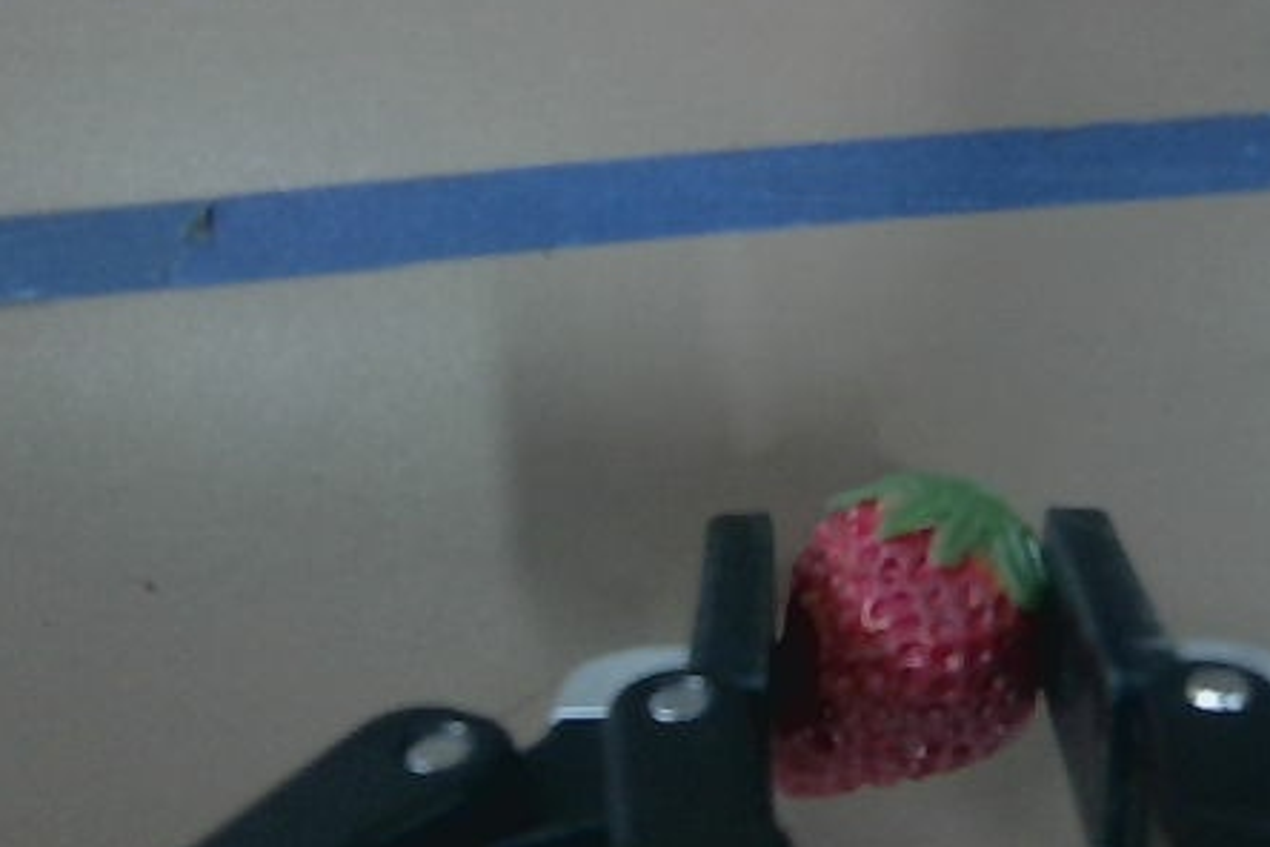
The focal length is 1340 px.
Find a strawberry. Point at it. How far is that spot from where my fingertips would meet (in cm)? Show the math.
Where the fingertips would meet: pixel (910, 604), depth ≈ 15.9 cm
Strawberry: pixel (911, 642), depth ≈ 14.0 cm
Forward = object depth - fingertip depth = 14.0 - 15.9 = -1.9 cm
Right of the fingertips ≈ -0.1 cm
Down from the fingertips ≈ -0.1 cm
Straight-line distance = √(forward² + right² + down²) = √((-1.9)² + (-0.1)² + (-0.1)²) = 1.9 cm
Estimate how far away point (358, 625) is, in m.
0.161
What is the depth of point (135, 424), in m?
0.154
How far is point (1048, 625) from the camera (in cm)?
14.8
